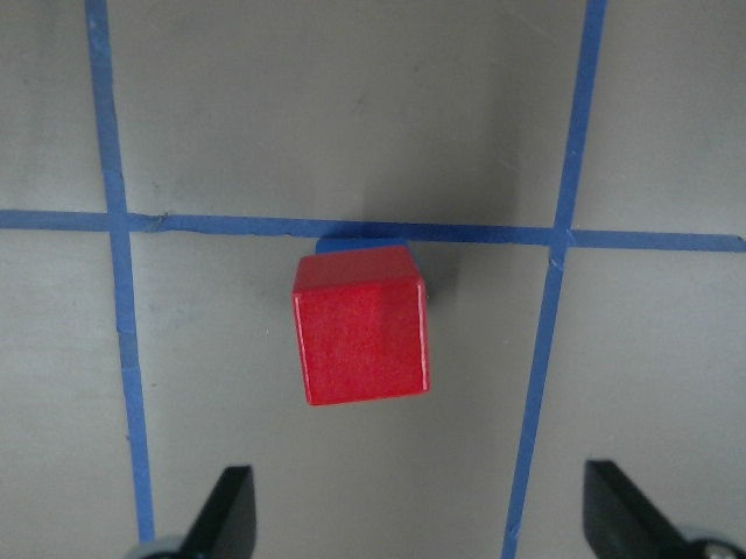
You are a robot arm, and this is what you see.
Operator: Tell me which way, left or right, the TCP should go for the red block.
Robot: Left
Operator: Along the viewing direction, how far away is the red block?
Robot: 8.0 inches
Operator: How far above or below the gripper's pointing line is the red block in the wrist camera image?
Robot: 1.8 inches up
